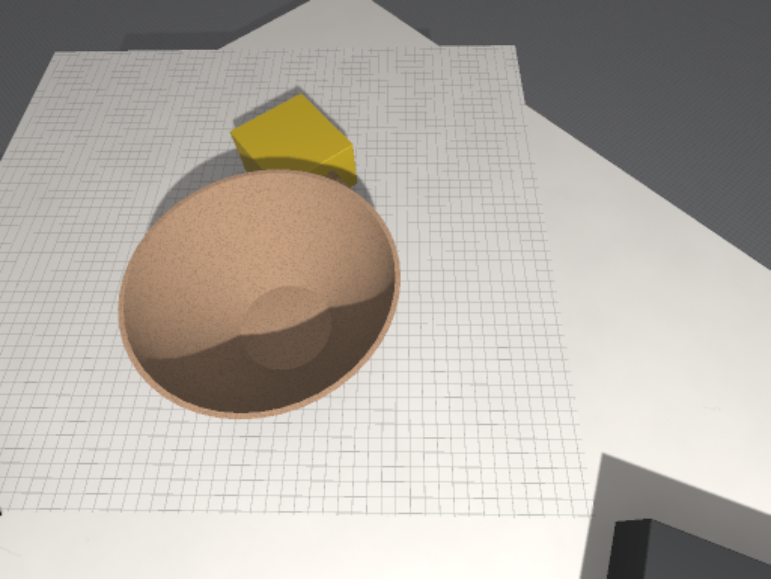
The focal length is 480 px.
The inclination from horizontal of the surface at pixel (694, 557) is 0 deg.
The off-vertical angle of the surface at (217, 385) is 34 deg.
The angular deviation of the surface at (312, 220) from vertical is 32 deg.
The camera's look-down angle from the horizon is 62 deg.
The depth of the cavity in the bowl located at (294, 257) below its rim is 7.3 centimeters.
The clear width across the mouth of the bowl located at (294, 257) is 16.1 centimeters.
